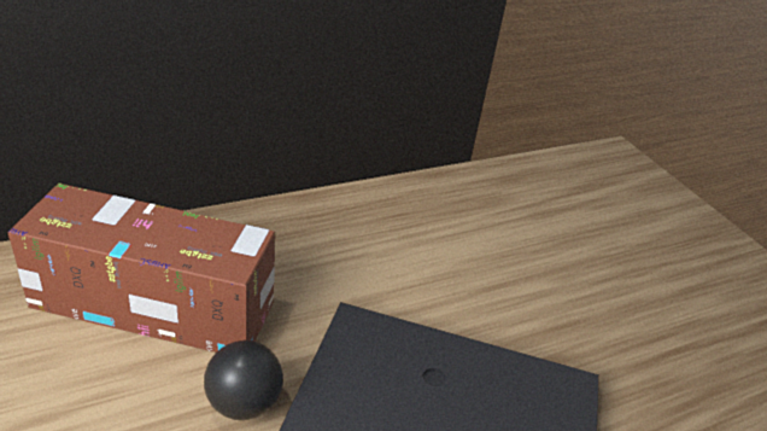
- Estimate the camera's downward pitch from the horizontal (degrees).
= 37
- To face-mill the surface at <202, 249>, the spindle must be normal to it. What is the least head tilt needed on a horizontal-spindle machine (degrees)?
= 90
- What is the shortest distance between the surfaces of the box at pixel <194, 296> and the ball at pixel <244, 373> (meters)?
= 0.011
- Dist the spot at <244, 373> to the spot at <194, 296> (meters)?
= 0.060
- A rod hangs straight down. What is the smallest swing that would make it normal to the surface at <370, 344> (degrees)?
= 0
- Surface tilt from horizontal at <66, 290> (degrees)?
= 90
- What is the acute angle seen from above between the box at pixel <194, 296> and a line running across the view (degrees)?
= 12
